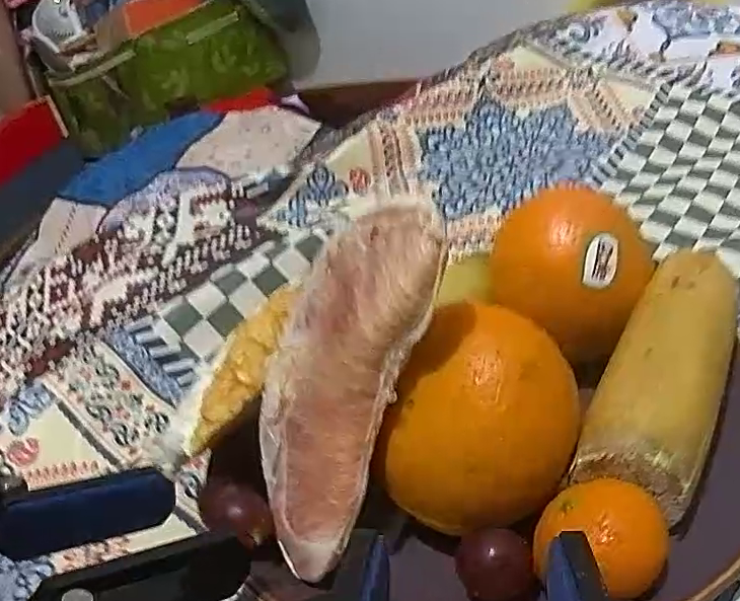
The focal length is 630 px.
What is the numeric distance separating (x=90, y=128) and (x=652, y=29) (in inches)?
62.86

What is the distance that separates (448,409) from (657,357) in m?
0.064

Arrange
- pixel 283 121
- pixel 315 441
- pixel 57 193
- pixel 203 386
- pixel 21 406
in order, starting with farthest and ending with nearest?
pixel 57 193 > pixel 283 121 > pixel 21 406 > pixel 203 386 > pixel 315 441

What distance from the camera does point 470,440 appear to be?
14.9 centimetres

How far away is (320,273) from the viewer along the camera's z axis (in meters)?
0.172

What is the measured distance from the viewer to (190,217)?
39.3 cm

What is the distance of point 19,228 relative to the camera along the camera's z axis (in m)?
1.009

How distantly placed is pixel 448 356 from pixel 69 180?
44.25 inches

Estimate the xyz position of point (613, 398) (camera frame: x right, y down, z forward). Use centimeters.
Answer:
(6.5, 2.5, 15.7)

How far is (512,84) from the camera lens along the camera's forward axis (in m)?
0.422

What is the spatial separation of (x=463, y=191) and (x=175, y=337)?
7.25 inches

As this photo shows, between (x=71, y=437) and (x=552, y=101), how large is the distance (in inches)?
14.34

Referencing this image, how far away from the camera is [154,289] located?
336 millimetres

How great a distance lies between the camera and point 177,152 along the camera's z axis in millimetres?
1000

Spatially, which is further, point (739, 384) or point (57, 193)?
point (57, 193)

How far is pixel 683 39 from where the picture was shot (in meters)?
0.410

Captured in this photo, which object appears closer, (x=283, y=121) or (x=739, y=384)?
(x=739, y=384)

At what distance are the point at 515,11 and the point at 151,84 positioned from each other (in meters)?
0.871

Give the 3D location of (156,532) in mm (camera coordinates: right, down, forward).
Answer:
(-79, 80, 207)

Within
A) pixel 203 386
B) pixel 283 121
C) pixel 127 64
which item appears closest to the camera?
pixel 203 386

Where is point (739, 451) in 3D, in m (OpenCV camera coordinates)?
(0.109, 0.042, 0.158)

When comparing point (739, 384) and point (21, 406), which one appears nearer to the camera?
point (739, 384)

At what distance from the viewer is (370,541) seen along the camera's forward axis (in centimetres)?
11.0
